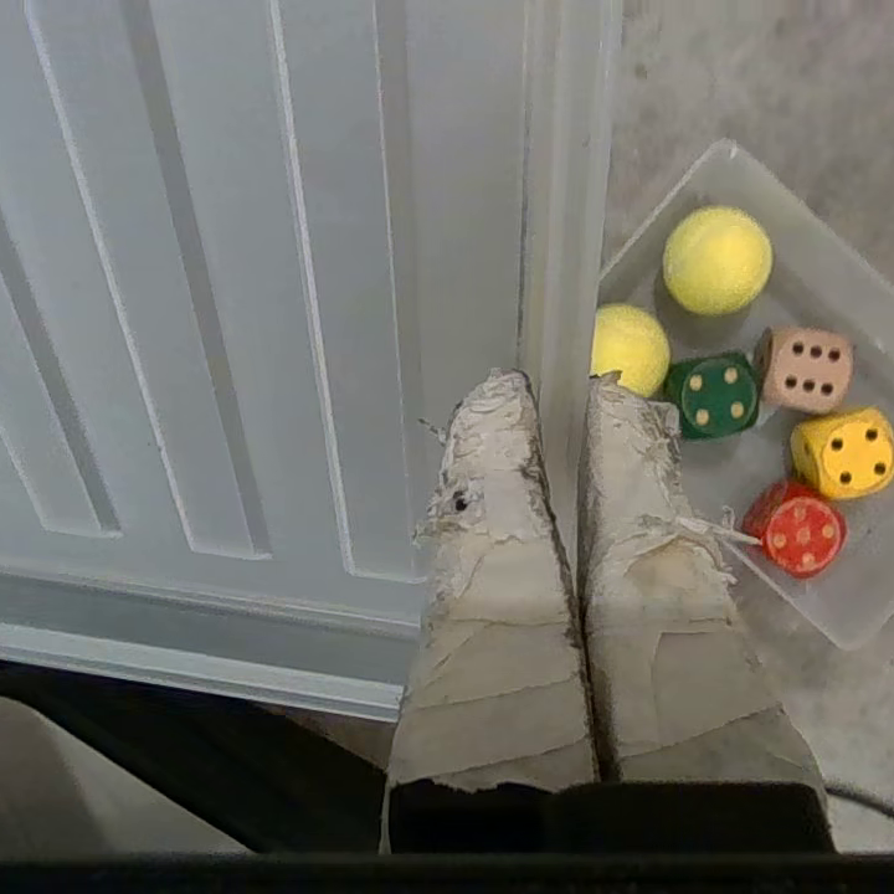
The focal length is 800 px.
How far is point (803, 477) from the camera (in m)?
0.513
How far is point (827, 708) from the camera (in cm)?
54.8
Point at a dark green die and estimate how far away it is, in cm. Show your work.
Pixel: (713, 389)
Opposite edges: (705, 357), (720, 435)
Size in the image = √((720 − 705)² + (435 − 357)²) = 79 px
Actual size ≈ 4.8 cm
Depth = focal length × actual size ÷ size in the image = 800 × 4.8 ÷ 79 = 48.6 cm
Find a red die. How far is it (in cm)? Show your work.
Pixel: (796, 525)
Opposite edges: (762, 493), (831, 562)
Size in the image = √((831 − 762)² + (562 − 493)²) = 98 px
Actual size ≈ 5.8 cm
Depth = focal length × actual size ÷ size in the image = 800 × 5.8 ÷ 98 = 47.3 cm
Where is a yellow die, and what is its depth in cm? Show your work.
Pixel: (846, 448)
Opposite edges: (837, 415), (854, 496)
Size in the image = √((854 − 837)² + (496 − 415)²) = 83 px
Actual size ≈ 5.1 cm
Depth = focal length × actual size ÷ size in the image = 800 × 5.1 ÷ 83 = 49.2 cm
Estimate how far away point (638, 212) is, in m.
0.529
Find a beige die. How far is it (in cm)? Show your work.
Pixel: (801, 355)
Opposite edges: (756, 357), (851, 379)
Size in the image = √((851 − 756)² + (379 − 357)²) = 98 px
Actual size ≈ 5.6 cm
Depth = focal length × actual size ÷ size in the image = 800 × 5.6 ÷ 98 = 45.7 cm
